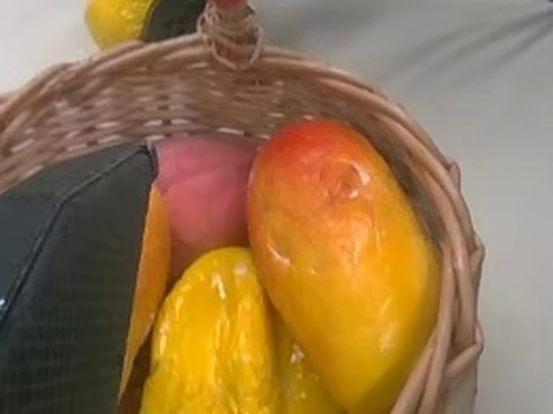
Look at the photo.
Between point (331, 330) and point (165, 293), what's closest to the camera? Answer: point (331, 330)
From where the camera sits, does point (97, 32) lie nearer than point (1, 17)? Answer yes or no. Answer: yes
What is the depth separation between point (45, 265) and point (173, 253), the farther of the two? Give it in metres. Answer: about 0.241 metres
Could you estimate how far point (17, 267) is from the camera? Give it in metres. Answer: about 0.070 metres
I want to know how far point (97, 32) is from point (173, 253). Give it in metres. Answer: about 0.178 metres
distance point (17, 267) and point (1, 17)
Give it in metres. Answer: about 0.480 metres
